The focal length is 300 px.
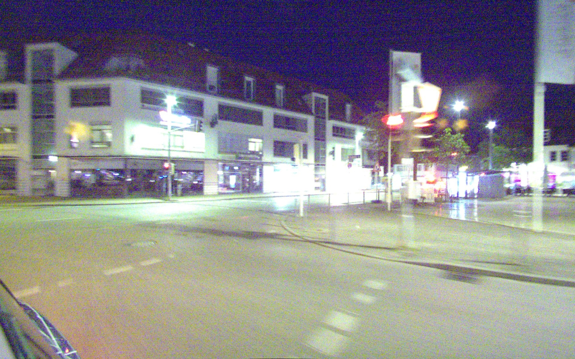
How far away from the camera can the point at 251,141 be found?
39766 millimetres

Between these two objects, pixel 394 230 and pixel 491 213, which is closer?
pixel 394 230

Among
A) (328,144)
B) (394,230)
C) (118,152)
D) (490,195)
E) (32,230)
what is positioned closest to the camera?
(394,230)

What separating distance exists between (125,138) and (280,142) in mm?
17865

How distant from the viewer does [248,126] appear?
112 ft

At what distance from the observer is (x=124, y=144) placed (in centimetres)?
2568

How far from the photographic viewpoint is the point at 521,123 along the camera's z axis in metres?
49.3

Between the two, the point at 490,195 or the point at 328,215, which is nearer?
the point at 328,215

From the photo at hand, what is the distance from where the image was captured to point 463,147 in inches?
835

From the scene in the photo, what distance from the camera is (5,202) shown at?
74.5ft

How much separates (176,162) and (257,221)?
18.9 meters

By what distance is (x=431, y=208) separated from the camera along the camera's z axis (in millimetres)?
16760

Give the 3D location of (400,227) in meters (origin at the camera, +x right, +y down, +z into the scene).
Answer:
(3.79, 1.54, 9.64)

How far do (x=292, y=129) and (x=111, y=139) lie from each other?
24707 mm

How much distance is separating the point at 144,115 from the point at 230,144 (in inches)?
359

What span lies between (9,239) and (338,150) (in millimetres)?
40625

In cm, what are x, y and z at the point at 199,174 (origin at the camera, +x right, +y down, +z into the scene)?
(-945, -47, 3353)

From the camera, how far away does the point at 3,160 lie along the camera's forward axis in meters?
27.4

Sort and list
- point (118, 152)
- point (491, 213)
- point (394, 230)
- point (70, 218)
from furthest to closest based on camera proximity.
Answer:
point (118, 152) → point (491, 213) → point (70, 218) → point (394, 230)

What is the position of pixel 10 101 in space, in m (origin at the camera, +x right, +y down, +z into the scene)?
(-25.09, -6.85, 27.45)

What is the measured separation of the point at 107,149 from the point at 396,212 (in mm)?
23977

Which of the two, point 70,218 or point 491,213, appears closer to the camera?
point 70,218

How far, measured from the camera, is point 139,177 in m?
38.1
